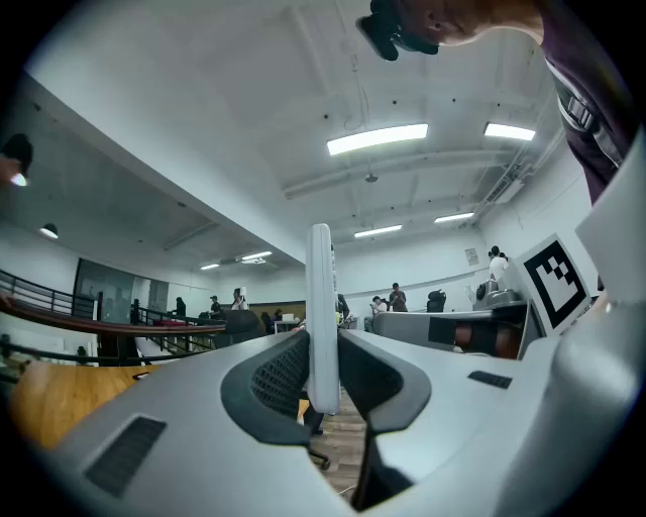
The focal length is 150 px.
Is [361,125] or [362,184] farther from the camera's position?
[362,184]

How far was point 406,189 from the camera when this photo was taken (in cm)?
344.6

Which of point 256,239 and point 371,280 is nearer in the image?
point 256,239

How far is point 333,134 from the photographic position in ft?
7.260

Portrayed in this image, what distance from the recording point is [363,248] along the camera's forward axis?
5544 mm

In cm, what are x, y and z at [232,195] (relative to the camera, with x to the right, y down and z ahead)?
(-116.9, -80.3, 173.5)

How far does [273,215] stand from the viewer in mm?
2665

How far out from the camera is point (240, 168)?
1.892 m

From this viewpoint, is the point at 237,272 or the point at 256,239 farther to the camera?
the point at 237,272

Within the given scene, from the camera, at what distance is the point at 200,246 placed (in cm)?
457.3

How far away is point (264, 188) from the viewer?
2484 millimetres

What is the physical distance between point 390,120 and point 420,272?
4.748 metres

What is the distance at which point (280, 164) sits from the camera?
263.6cm

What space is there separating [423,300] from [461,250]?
8.237ft

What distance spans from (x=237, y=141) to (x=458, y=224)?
726.5 centimetres

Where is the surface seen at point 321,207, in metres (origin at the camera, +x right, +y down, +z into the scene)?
(-0.044, -1.312, 3.909)

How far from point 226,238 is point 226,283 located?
267.3cm

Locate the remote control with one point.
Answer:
(321, 313)
